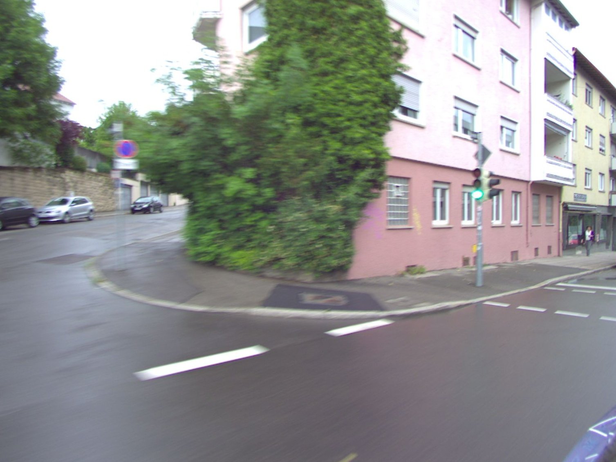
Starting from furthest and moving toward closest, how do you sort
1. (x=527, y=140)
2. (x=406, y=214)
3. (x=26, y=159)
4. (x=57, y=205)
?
(x=26, y=159) → (x=57, y=205) → (x=527, y=140) → (x=406, y=214)

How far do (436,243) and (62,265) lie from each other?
11310 mm

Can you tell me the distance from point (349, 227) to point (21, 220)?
1555cm

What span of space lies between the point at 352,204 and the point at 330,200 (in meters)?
0.53

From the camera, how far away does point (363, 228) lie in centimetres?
1123

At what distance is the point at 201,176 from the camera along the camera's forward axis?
10226mm

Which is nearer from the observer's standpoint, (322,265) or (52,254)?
(322,265)

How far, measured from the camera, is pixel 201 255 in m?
10.1

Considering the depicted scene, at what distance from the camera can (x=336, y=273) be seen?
10.5 meters

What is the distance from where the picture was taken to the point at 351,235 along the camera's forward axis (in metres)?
10.3

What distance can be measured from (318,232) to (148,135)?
4.55 m

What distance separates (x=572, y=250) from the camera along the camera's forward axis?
83.7ft

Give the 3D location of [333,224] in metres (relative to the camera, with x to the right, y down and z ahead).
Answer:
(0.57, -0.14, 9.48)

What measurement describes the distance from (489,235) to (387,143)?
7.79m

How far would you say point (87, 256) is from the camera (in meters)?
11.3

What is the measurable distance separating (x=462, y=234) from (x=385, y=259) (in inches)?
191

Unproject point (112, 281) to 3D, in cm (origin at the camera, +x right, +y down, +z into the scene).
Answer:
(-415, 104, 831)

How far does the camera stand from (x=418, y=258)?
13.3 meters

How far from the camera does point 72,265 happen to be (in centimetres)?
975

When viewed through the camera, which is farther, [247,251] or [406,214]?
[406,214]

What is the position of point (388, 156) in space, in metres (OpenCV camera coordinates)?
(2.00, -1.80, 10.38)

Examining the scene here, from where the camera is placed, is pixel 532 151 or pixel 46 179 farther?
pixel 46 179

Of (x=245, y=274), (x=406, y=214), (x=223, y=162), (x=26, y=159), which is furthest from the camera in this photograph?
(x=26, y=159)
